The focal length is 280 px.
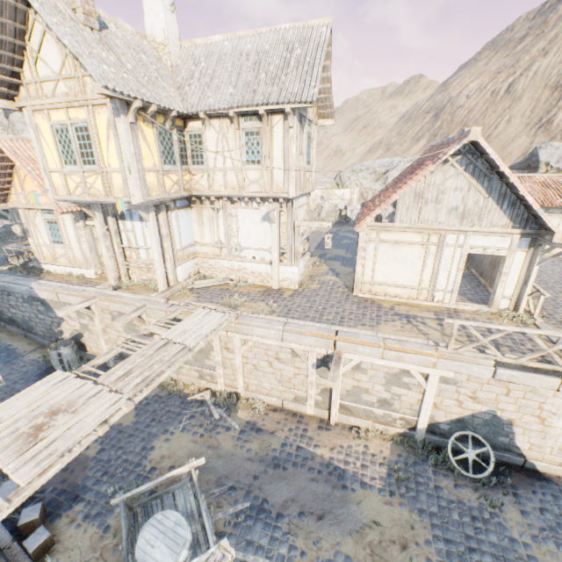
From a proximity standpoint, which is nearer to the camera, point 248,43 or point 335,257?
point 248,43

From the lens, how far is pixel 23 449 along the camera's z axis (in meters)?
5.18

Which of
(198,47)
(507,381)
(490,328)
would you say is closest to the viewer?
(507,381)

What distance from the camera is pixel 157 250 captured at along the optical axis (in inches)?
445

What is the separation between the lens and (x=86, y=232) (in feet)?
44.1

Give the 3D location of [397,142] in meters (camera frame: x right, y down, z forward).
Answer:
(28.18, -33.50, 68.06)

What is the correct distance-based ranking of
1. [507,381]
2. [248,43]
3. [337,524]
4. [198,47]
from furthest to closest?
1. [198,47]
2. [248,43]
3. [507,381]
4. [337,524]

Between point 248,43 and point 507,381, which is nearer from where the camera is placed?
point 507,381

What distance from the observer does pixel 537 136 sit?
133 ft

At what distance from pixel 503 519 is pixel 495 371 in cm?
365

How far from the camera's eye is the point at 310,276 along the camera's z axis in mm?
14133

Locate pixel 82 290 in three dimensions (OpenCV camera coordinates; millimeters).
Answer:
(-8676, 404, 12312)

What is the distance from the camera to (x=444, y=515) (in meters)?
7.27

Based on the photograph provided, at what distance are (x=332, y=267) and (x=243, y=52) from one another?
1018 centimetres

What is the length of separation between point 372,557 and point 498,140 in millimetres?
58107

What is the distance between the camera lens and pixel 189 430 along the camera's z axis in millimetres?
9648

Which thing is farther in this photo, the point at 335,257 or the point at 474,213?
the point at 335,257

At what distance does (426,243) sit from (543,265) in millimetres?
10371

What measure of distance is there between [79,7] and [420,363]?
14.4 metres

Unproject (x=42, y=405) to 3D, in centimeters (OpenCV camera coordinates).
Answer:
(-525, 274, 619)

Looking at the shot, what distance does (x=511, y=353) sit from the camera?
26.9ft

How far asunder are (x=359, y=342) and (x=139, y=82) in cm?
1075

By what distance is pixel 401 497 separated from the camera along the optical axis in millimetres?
7656
